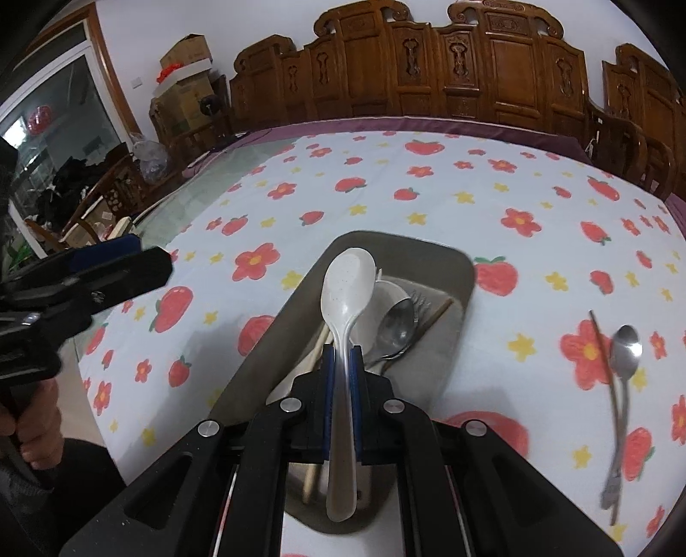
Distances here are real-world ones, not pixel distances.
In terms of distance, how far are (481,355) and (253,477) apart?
18.8cm

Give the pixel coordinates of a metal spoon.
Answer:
(626, 349)

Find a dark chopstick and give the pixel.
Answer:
[601, 347]

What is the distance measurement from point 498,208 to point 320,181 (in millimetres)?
292

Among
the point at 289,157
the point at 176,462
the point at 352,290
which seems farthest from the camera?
the point at 289,157

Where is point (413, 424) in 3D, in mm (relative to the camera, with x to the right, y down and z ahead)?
(21, 40, 69)

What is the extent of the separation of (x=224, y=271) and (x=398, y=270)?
227 millimetres

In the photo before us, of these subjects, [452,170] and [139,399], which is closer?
[139,399]

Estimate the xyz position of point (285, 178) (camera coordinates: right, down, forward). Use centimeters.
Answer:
(-10.9, -21.5, 47.7)

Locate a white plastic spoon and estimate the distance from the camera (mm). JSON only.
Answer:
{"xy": [345, 283], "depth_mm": 140}

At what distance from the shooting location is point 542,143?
639 millimetres

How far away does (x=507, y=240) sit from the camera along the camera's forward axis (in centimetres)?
25.2

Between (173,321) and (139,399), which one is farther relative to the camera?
(173,321)

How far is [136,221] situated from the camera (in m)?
0.562

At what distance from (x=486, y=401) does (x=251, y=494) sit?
175 mm

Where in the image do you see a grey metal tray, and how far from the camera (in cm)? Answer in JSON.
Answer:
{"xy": [275, 334], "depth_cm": 18.6}

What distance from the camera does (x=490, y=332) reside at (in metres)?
0.193

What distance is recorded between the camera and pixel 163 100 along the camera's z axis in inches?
46.81

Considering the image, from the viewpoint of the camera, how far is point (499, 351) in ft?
0.593

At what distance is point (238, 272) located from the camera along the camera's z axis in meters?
0.319

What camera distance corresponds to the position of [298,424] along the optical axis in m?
0.073
